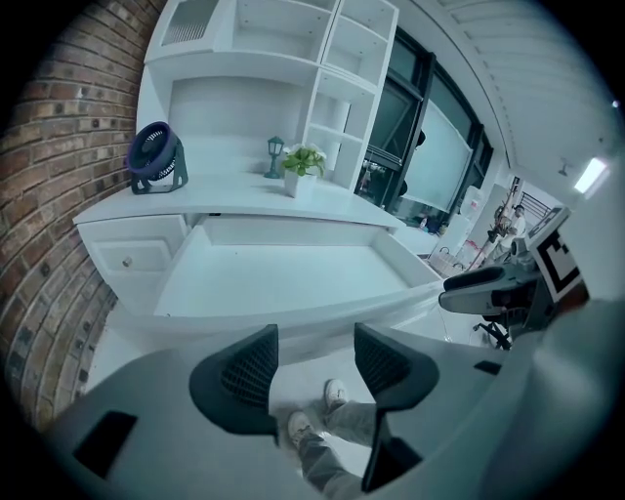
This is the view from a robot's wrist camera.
What distance separates the spot at pixel (418, 181) from the camera in cm?

approximately 154.2 cm

Does this frame include the drawer?

yes

Where along the depth axis is the spot at pixel (288, 299), counting from the camera in cm?

approximately 27.4 cm

